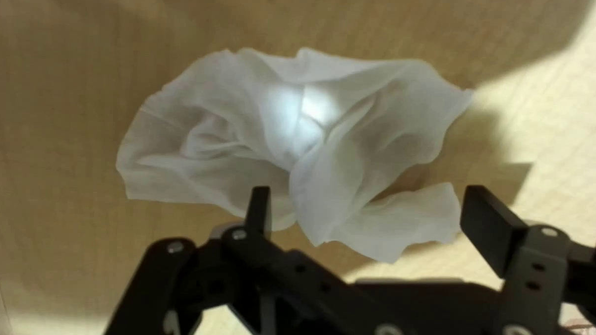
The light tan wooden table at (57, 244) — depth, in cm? 20.3
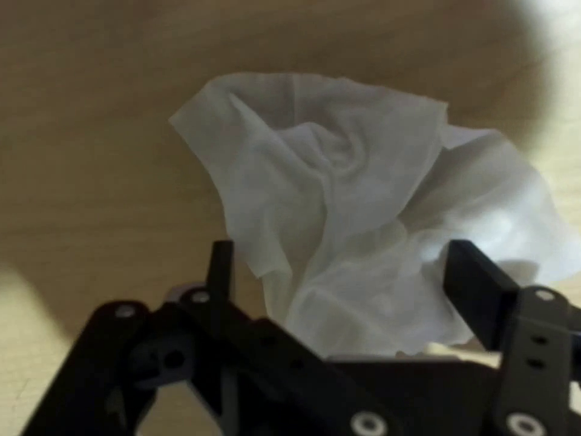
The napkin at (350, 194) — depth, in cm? 16.1
